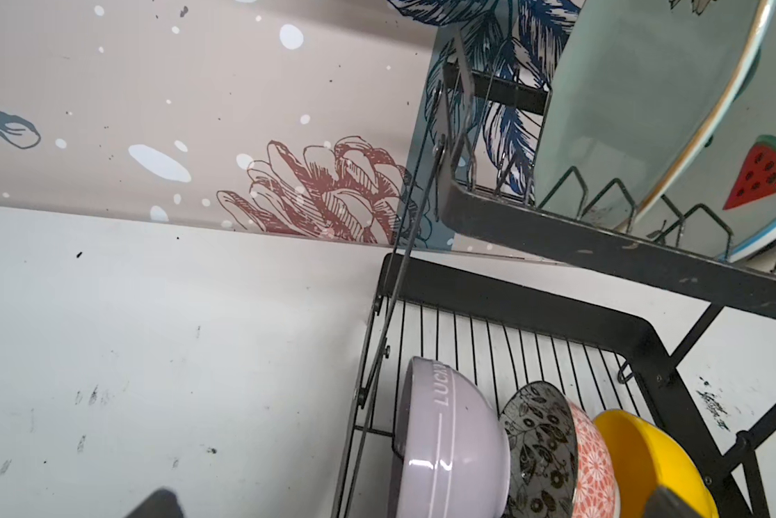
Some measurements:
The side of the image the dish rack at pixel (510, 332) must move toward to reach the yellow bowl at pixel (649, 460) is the right.
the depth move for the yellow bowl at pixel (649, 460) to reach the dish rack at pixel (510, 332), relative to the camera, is farther
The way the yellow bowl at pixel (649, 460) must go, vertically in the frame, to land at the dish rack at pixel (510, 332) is up.
